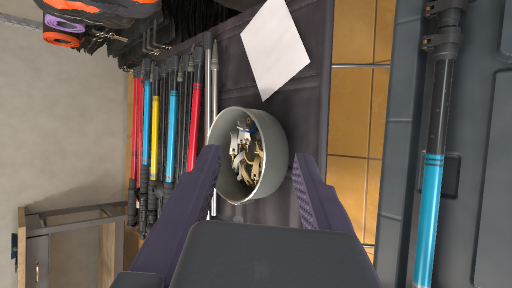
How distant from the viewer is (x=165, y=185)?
0.693 metres

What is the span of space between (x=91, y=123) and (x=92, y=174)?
0.479 metres

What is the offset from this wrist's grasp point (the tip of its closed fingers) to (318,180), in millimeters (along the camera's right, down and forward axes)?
(30, 7, -35)

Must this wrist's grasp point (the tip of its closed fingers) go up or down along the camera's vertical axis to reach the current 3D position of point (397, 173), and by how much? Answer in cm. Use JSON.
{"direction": "down", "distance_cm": 2.9}

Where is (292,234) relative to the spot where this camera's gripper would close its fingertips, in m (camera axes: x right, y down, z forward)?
(0.006, 0.005, -0.121)

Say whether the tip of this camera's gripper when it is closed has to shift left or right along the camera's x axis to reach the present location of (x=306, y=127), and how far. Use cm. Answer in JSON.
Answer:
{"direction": "right", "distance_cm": 7.4}

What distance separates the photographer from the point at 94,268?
2586 millimetres

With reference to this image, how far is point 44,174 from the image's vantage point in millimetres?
2295

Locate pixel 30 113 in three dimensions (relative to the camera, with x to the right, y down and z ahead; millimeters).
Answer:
(-1857, -251, 2214)

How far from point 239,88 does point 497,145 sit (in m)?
0.385

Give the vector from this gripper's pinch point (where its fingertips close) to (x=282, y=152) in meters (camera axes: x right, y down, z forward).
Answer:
(0.039, 0.002, 0.233)

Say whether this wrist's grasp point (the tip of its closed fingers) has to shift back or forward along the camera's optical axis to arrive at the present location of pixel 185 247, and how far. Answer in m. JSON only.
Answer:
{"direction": "back", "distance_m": 0.125}

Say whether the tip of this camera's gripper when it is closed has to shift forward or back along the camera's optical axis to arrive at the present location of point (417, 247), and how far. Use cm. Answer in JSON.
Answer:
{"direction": "forward", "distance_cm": 15.8}

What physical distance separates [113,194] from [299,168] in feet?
9.636

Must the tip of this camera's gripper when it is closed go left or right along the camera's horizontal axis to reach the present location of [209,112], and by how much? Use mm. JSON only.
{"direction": "left", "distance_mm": 99}

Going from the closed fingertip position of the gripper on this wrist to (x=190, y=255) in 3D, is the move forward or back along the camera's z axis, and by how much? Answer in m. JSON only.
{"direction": "back", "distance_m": 0.127}

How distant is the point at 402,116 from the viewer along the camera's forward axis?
0.353 meters

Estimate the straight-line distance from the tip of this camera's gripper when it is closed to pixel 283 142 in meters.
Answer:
0.242

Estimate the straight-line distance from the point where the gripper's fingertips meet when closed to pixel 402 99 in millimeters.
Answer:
275

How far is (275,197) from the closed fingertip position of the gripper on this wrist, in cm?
29.2
